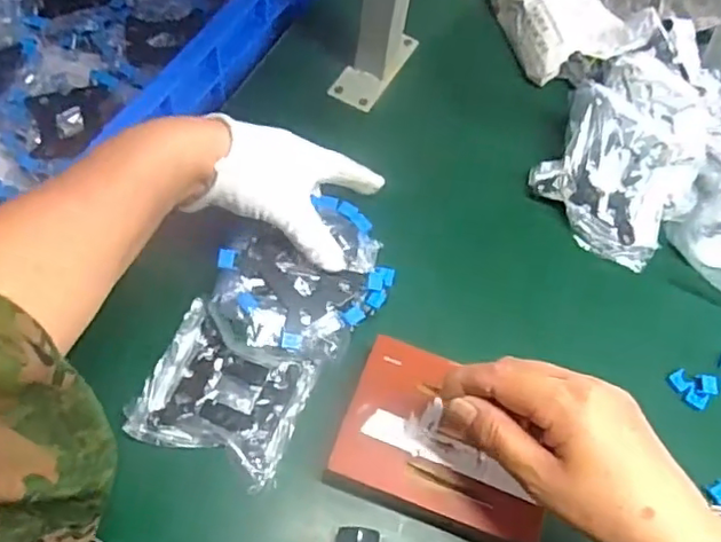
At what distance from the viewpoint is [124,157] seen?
0.393 meters

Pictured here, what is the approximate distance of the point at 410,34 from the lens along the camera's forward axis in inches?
25.75

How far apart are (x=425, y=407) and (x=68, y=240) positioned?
0.791 feet

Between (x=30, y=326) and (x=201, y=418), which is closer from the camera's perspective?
(x=30, y=326)

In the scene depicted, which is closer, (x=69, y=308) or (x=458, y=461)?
(x=69, y=308)

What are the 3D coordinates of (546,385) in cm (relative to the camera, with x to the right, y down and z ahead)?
(9.6, 6.0, 35.1)

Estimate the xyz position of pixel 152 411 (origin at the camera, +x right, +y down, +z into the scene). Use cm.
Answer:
(-14.2, 9.6, 44.8)

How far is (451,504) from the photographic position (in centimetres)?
41.2

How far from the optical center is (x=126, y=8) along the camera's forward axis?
2.185 feet

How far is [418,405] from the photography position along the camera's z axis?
0.443 meters

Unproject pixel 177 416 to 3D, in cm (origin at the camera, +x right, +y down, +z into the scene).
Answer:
(-12.4, 9.9, 44.8)

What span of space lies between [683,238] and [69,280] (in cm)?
45.9

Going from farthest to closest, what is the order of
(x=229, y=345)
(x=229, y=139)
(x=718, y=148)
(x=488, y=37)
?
(x=488, y=37) → (x=718, y=148) → (x=229, y=345) → (x=229, y=139)

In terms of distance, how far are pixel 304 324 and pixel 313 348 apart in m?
0.018

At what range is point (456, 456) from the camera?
0.430m

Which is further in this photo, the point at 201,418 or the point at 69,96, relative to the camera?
the point at 69,96

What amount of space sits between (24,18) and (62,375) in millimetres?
467

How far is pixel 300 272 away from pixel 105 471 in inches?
7.87

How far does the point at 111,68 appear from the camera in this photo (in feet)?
2.075

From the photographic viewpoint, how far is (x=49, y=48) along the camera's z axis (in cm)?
65.5

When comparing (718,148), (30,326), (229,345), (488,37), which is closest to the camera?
(30,326)

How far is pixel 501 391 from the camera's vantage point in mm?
362

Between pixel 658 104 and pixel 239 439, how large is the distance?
42.3cm
